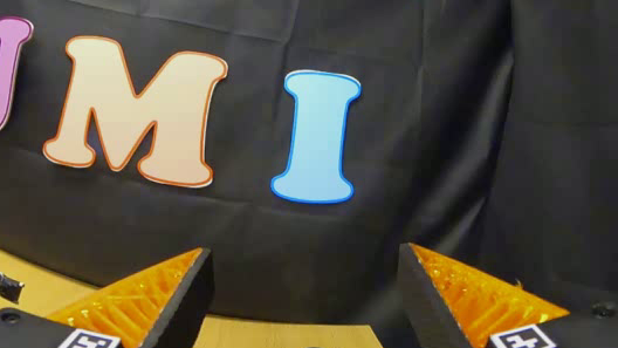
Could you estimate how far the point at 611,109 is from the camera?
1.964ft

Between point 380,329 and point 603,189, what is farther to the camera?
point 380,329

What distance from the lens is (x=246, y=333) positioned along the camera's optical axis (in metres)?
0.763

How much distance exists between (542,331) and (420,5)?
95.1 cm

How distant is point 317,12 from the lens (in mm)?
789

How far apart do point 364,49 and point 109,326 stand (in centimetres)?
83.7

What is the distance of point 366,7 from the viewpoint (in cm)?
81.2

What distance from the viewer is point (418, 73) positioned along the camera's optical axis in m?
0.842

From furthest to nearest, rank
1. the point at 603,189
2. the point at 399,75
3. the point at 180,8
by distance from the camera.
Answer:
the point at 399,75 > the point at 180,8 > the point at 603,189

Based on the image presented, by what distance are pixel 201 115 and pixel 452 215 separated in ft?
2.171

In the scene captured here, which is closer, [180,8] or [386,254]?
[180,8]

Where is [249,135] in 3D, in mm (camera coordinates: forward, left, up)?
(780, 123, 89)

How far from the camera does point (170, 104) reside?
2.403 ft

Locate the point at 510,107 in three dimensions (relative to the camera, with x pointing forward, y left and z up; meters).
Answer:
(0.893, -0.539, 0.173)

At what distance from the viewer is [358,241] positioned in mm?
848

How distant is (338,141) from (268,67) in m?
0.238

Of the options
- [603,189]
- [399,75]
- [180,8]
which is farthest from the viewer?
[399,75]

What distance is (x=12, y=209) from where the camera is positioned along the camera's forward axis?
67.1cm

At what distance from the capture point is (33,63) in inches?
24.96

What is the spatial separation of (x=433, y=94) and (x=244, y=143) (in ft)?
1.512

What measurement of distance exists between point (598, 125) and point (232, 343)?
0.907 m

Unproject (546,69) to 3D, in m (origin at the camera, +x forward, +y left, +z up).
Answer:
(0.780, -0.597, 0.257)

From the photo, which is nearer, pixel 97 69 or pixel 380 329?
pixel 97 69
